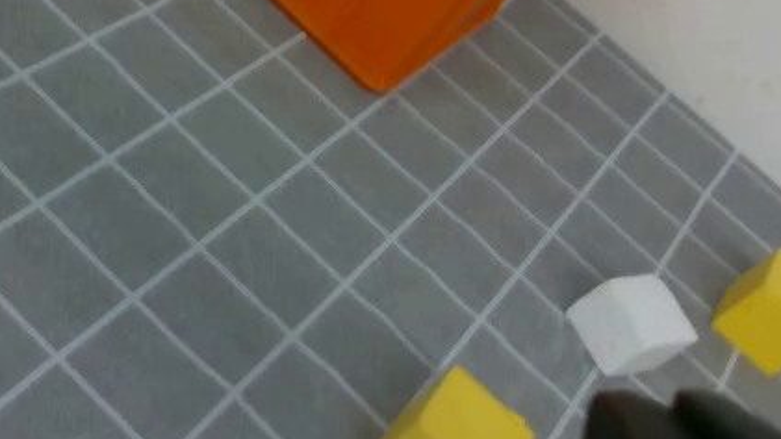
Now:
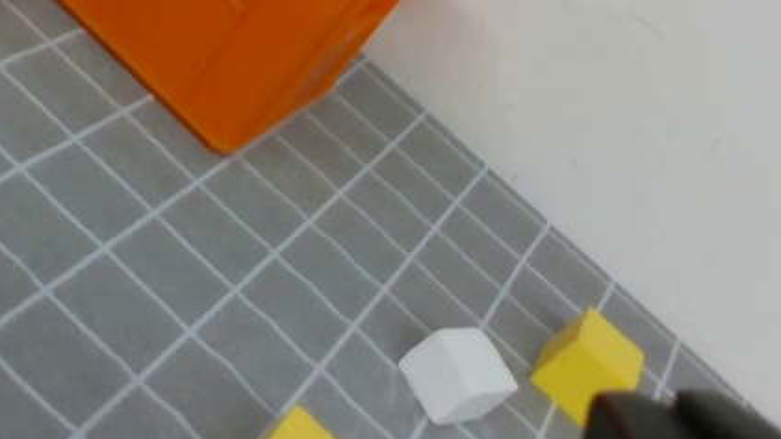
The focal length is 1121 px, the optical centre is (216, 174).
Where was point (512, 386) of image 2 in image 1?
[692, 336]
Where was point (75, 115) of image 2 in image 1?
[225, 59]
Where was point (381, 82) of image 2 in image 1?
[550, 3]
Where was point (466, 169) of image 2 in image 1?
[645, 95]
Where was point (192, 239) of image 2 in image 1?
[346, 186]
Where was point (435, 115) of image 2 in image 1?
[610, 36]
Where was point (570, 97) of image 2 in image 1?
[763, 15]
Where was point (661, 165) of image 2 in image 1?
out of view
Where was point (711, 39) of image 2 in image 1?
out of view
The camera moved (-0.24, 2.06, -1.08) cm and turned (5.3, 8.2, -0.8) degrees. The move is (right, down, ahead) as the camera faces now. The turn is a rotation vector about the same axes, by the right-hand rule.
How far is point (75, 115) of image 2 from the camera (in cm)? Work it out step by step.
Match in image 1: (225, 59)
Lens distortion: small
Without the rotation = (225, 59) rotated by (-5.3, -8.2, 0.8) degrees = (65, 162)
Parallax in y = 162 − 115 = 47 px
Pixels from centre = 162 − 174 = -12 px
Depth = (focal length × move down − pixels from centre × move ahead) ÷ parallax = (1121 × 2.06 − (-12) × (-1.08)) ÷ 47 = (2309.26 − 12.96) ÷ 47 = 2296.3 ÷ 47 = 48.9 cm
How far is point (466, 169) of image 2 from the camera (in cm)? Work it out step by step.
Match in image 1: (645, 95)
Lens distortion: small
Without the rotation = (645, 95) rotated by (-5.3, -8.2, 0.8) degrees = (469, 205)
Parallax in y = 205 − 169 = 36 px
Pixels from centre = 205 − 174 = 31 px
Depth = (focal length × move down − pixels from centre × move ahead) ÷ parallax = (1121 × 2.06 − 31 × (-1.08)) ÷ 36 = (2309.26 − (-33.48)) ÷ 36 = 2342.74 ÷ 36 = 65.1 cm
